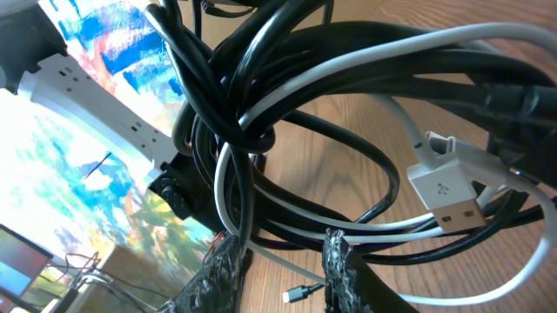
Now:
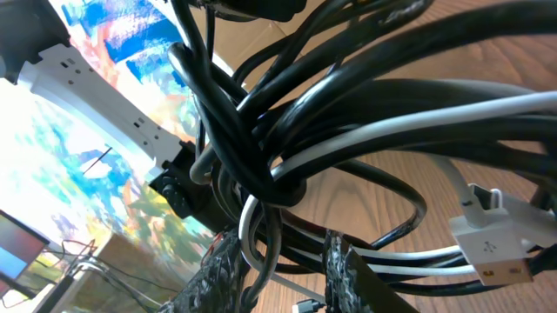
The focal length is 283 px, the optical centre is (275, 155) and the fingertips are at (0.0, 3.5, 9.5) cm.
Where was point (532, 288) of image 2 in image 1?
[489, 247]
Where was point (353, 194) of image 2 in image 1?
[347, 185]
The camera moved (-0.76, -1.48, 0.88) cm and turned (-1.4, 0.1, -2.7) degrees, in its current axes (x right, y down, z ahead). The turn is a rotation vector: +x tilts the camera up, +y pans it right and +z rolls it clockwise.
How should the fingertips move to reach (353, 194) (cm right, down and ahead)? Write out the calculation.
Same point in image 1: (347, 185)
Lens distortion: small
Corrected for the turn = (347, 185) rotated by (1.4, -0.1, 2.7) degrees = (345, 181)
Disparity in y = 181 − 194 = -13 px
Pixels from centre = 181 − 155 = 26 px
Depth = (focal length × move down − pixels from centre × move ahead) ÷ disparity = (283 × (-1.48) − 26 × 0.88) ÷ (-13) = (-418.84 − 22.88) ÷ (-13) = -441.72 ÷ (-13) = 34.0 cm
Right of the camera = (x − centre x) × depth ÷ focal length = (353 − 275) × 34.0 ÷ 283 = 9.4 cm
Down from the camera = (y − centre y) × depth ÷ focal length = (194 − 155) × 34.0 ÷ 283 = 4.7 cm
From the fingertips = (right, down, depth) − fingertips = (9.4, 4.7, 34.0) − (0.0, 3.5, 9.5) = (9.4, 1.2, 24.5) cm
Is that point where the fingertips would close? no
